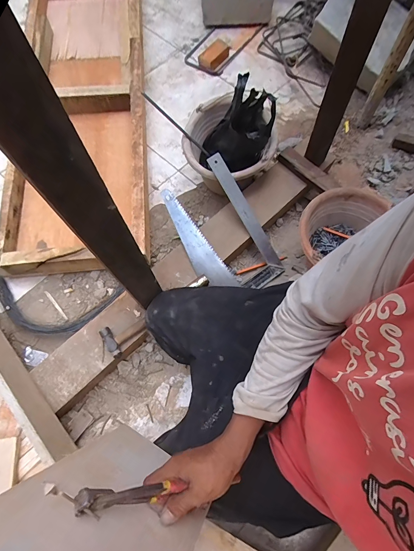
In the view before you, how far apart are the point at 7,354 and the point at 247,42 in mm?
1313

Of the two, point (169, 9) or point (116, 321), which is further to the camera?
point (169, 9)

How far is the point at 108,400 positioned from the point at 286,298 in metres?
0.56

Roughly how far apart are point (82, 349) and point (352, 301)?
62.4 cm

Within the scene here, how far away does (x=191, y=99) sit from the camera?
1137 millimetres

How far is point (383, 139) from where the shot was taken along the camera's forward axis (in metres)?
1.05

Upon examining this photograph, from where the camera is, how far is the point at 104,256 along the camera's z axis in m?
0.46

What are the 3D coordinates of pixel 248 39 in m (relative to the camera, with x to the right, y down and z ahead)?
(0.160, -0.866, 1.208)

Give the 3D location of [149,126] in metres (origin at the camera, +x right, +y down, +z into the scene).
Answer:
(-0.191, -0.493, 1.081)

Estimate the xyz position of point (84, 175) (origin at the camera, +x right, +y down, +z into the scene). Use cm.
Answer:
(-13.3, -10.8, 34.9)

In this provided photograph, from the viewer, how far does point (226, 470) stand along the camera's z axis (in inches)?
14.36

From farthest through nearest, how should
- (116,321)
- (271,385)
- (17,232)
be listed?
(17,232), (116,321), (271,385)

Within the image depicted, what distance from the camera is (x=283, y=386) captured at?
1.252 ft

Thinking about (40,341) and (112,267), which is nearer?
(112,267)

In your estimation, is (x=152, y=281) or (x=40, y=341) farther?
(x=40, y=341)

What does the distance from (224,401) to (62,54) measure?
137.0 cm

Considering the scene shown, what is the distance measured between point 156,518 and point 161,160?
95.7 cm

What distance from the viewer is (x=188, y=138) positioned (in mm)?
841

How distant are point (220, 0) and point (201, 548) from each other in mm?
1624

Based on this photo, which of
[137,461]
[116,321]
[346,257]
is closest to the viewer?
[346,257]

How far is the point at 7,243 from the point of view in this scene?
85.7cm

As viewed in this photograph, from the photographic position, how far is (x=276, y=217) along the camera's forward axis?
0.92m

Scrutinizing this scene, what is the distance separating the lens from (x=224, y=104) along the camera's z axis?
0.88 metres
